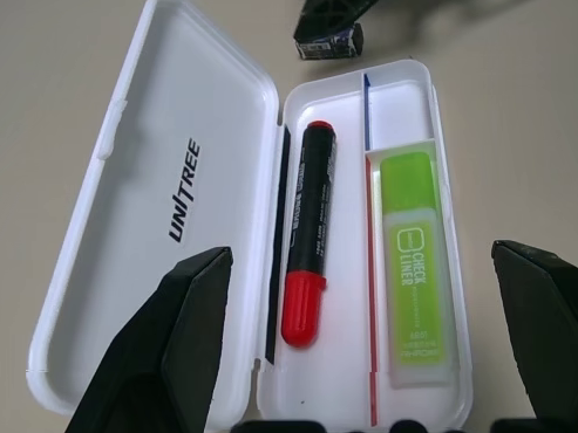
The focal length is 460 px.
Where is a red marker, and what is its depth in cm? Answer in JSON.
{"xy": [303, 232], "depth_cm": 21.7}
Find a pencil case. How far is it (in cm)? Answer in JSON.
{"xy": [162, 181], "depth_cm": 19.1}
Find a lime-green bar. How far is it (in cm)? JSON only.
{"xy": [413, 260], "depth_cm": 19.6}
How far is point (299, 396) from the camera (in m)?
0.194
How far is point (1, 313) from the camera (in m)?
0.276
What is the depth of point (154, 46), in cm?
20.8
